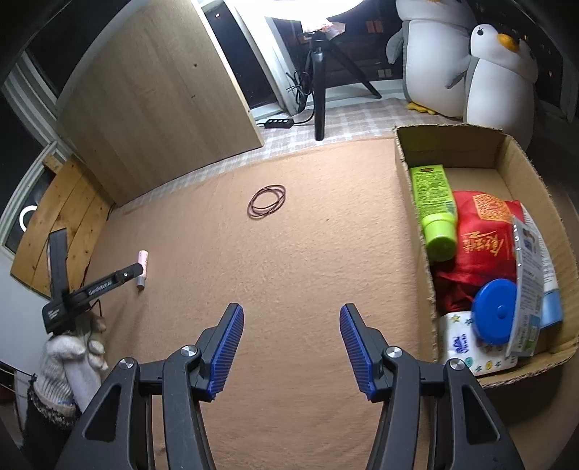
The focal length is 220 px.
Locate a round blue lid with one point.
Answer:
[496,311]

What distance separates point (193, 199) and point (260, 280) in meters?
0.238

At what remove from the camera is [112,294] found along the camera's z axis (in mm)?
358

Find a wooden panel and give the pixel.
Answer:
(156,98)

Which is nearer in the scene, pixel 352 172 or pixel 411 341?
pixel 411 341

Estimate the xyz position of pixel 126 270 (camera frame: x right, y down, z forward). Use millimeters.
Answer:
(-222, 27, 241)

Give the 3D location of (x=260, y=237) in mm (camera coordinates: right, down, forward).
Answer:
(-38, -16, 278)

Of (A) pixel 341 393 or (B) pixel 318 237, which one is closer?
(A) pixel 341 393

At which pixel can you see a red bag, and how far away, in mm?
[481, 239], 126 mm

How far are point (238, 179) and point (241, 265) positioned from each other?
0.551 feet

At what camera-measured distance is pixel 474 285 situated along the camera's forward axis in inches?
4.85

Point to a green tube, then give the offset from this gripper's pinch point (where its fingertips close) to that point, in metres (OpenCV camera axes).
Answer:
(434, 213), offset (0.116, -0.066, 0.022)

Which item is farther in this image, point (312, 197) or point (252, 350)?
point (312, 197)

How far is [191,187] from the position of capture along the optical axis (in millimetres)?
411

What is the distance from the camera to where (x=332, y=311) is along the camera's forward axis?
0.666 ft

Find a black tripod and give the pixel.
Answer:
(319, 90)

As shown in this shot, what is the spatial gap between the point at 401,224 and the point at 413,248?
3.6 centimetres

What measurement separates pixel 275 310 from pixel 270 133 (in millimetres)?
349

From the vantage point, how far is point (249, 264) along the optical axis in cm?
26.4

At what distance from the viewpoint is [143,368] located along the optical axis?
2.54 inches

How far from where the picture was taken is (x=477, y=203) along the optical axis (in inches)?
5.65

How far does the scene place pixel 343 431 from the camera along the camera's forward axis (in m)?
0.143
